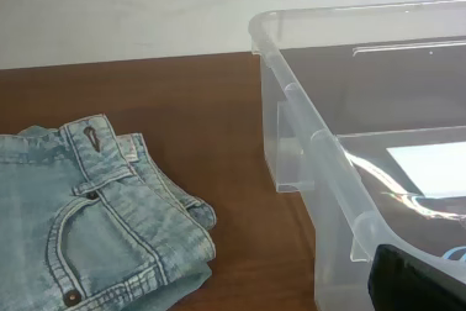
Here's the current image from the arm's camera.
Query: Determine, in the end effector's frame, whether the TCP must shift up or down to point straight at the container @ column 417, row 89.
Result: Down.
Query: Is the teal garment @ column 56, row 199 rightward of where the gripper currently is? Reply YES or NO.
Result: NO.
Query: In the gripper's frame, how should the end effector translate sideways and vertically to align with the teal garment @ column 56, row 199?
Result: 9.6cm left, 11.8cm down.
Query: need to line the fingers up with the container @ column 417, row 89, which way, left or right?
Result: Right.
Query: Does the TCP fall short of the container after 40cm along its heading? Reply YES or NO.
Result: NO.
